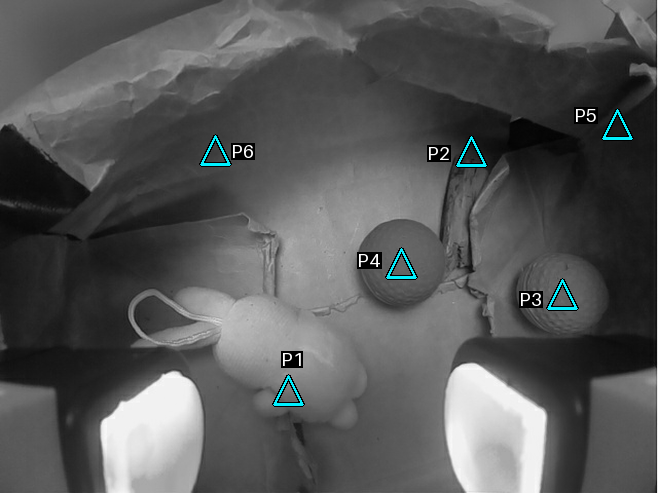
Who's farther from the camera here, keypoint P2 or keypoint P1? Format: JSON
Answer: {"answer": "keypoint P2"}
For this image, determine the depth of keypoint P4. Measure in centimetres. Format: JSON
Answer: {"answer_cm": 14.9}
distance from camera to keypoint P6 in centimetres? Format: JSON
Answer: {"answer_cm": 16.4}
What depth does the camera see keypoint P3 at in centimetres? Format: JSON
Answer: {"answer_cm": 15.2}
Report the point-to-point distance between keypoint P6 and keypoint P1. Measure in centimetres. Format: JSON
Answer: {"answer_cm": 11.5}
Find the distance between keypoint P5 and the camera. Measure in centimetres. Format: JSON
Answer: {"answer_cm": 10.9}
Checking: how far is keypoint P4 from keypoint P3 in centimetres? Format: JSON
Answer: {"answer_cm": 8.0}
